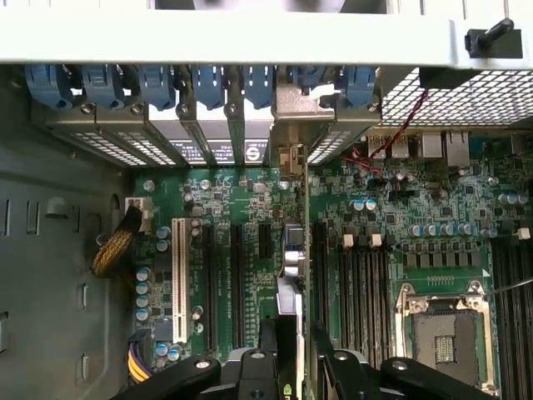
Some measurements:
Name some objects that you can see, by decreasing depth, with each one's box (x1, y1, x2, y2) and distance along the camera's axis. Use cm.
- red wire: [343, 89, 429, 176]; 23.6 cm
- yellow and purple wire: [127, 343, 153, 383]; 20.0 cm
- braided cable bundle: [92, 206, 142, 278]; 17.1 cm
- blue plastic clip: [291, 66, 326, 89]; 13.3 cm
- blue plastic clip: [341, 67, 376, 108]; 12.9 cm
- blue plastic clip: [192, 65, 225, 110]; 12.7 cm
- blue plastic clip: [243, 66, 274, 109]; 12.6 cm
- blue plastic clip: [138, 66, 176, 111]; 12.5 cm
- blue plastic clip: [82, 64, 124, 110]; 12.2 cm
- blue plastic clip: [25, 64, 72, 110]; 12.1 cm

